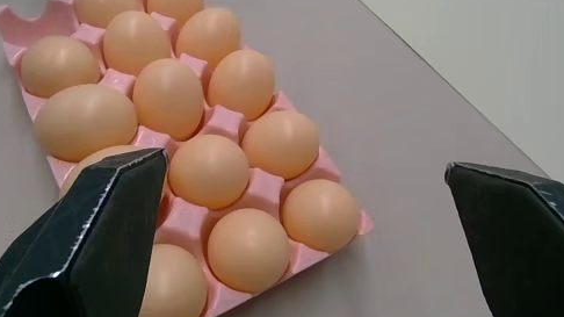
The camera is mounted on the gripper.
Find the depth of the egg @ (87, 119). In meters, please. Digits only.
0.219

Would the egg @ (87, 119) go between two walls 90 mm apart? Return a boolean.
True

